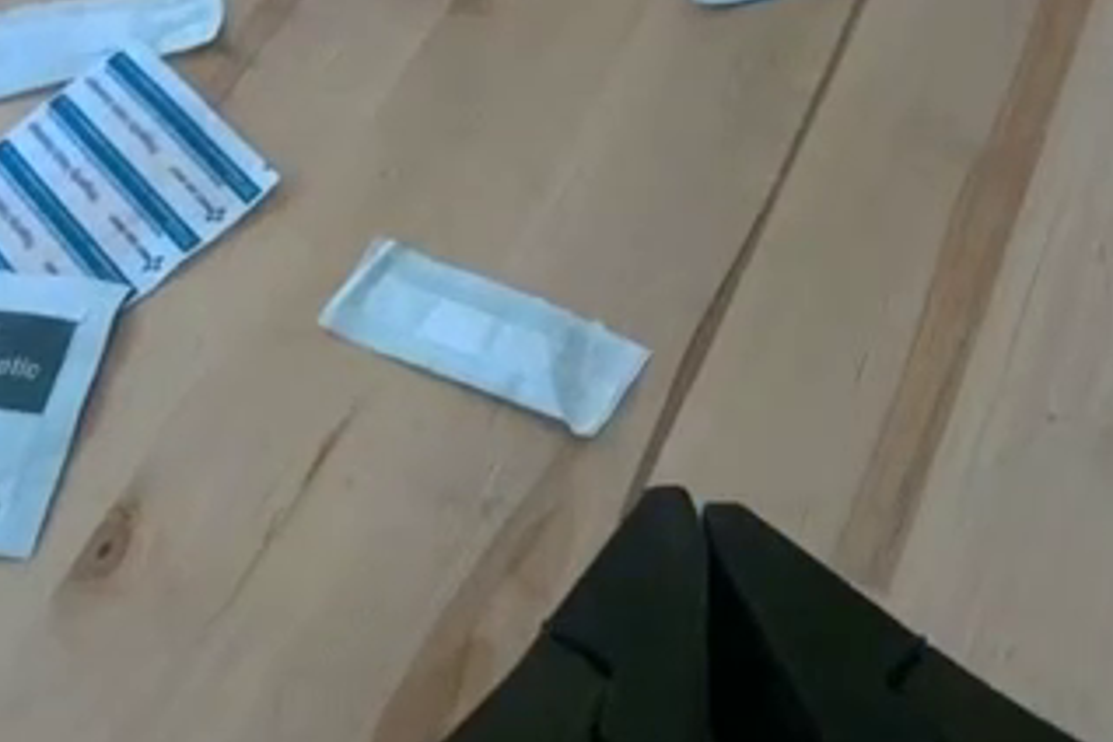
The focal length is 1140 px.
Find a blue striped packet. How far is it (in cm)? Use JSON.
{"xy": [120, 180], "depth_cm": 23.7}
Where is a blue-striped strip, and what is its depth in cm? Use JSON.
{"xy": [134, 78], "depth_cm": 24.9}
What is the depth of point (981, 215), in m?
0.212
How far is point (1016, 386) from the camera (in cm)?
19.5
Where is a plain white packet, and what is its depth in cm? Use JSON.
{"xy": [414, 309], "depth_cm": 21.5}
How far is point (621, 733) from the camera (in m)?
0.063
